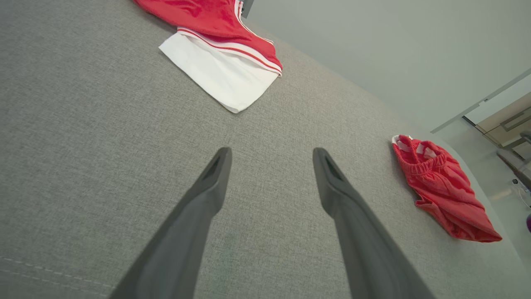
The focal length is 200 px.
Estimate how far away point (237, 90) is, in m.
0.237
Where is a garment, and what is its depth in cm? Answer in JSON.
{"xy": [436, 177], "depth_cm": 27.0}
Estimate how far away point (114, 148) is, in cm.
15.8
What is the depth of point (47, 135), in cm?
14.2
